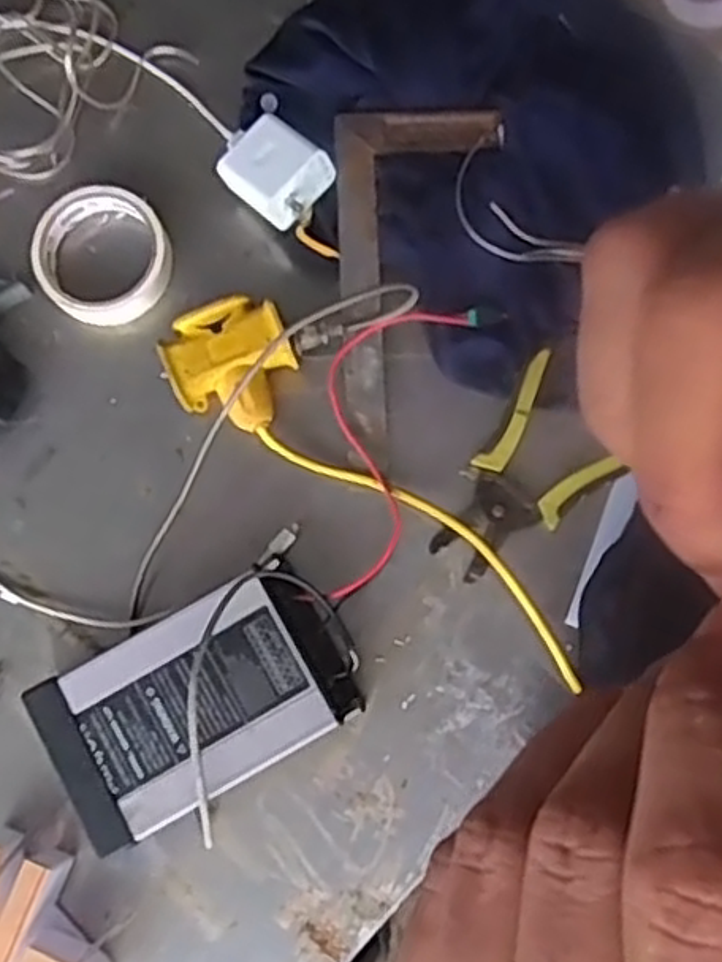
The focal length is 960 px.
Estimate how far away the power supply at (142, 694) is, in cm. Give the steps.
Endpoints: (58, 777), (343, 626)
Real size ≈ 19.7 cm
Apparent size = √((343 - 58)² + (777 - 626)²) = 323 px
Distance = focal length · real size / apparent size = 960 · 19.7 / 323 = 58.6 cm
